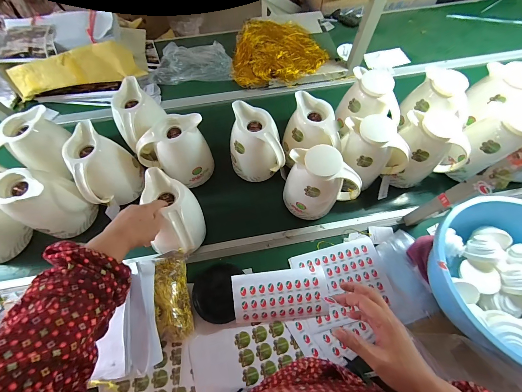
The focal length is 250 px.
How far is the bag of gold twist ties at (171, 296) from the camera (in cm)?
57.2
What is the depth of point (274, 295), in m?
0.589
